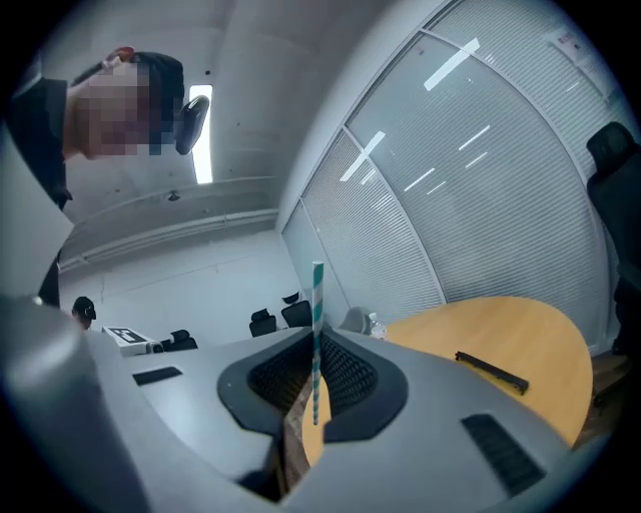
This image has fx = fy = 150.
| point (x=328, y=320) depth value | 2.3 meters |
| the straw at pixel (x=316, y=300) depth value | 0.1 meters |
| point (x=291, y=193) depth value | 2.2 meters |
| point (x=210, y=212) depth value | 2.4 meters |
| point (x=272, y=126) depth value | 2.0 meters |
